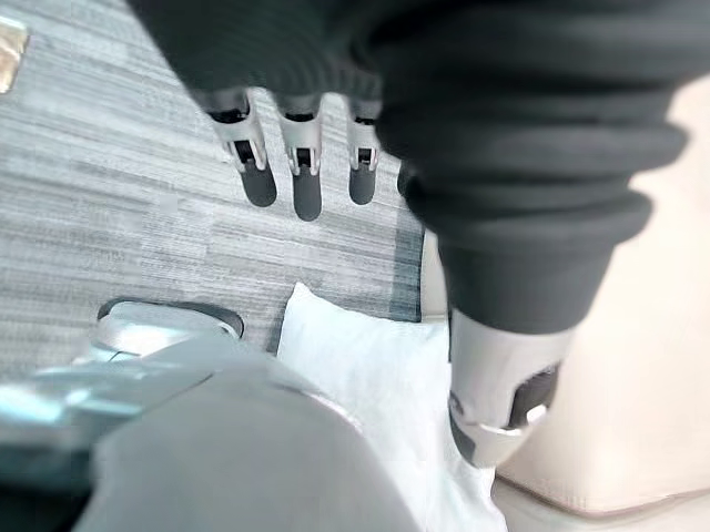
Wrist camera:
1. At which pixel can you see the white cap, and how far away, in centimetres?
no white cap in view
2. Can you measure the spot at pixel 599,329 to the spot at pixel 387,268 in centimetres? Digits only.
39.3
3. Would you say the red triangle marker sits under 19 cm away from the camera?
no red triangle marker visible
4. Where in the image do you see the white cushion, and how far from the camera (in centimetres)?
366,378, 41.5 cm
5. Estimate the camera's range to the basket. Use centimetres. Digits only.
not visible
